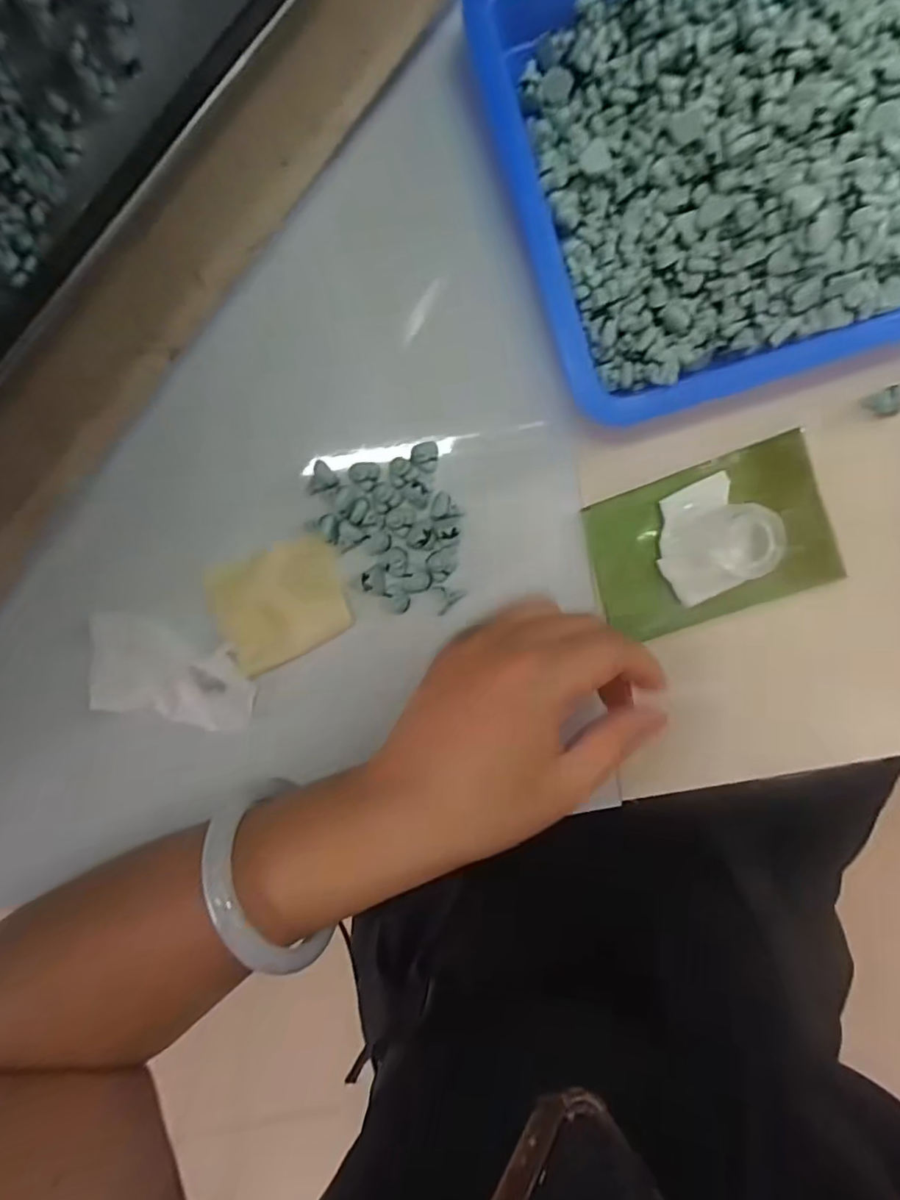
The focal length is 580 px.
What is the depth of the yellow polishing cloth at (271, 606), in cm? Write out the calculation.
Edges: (219, 632), (344, 576)
Real size ≈ 5.7 cm
Apparent size = √((344 − 219)² + (632 − 576)²) = 137 px
Depth = focal length × real size ÷ apparent size = 580 × 5.7 ÷ 137 = 24.1 cm
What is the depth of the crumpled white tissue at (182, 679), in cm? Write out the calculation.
Edges: (90, 658), (255, 688)
Real size ≈ 7.0 cm
Apparent size = √((255 − 90)² + (688 − 658)²) = 168 px
Depth = focal length × real size ÷ apparent size = 580 × 7.0 ÷ 168 = 24.2 cm
